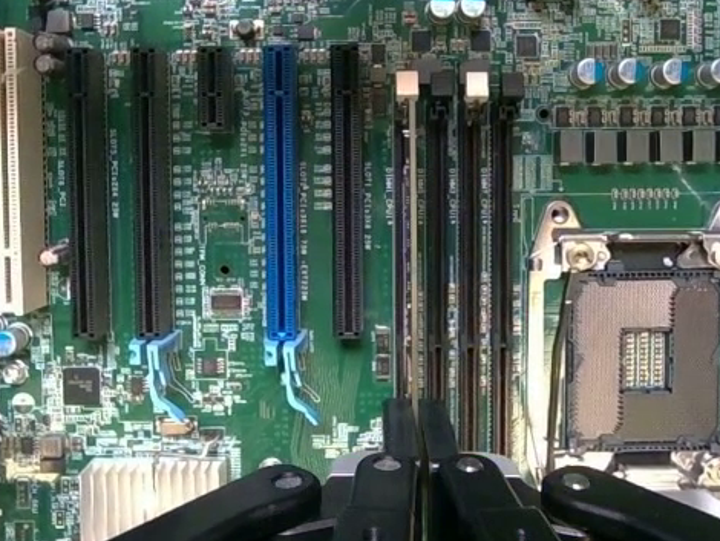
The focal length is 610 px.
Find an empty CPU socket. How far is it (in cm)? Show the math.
Pixel: (641, 360)
Edge pixels: (642, 447), (646, 271)
Span in pixels = √((646 − 642)² + (447 − 271)²) = 176 px
True span ≈ 5.7 cm
Depth = focal length × true span ÷ span in pixels = 610 × 5.7 ÷ 176 = 19.8 cm
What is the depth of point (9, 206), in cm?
17.8
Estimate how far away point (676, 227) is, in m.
0.19
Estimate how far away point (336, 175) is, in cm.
19.0
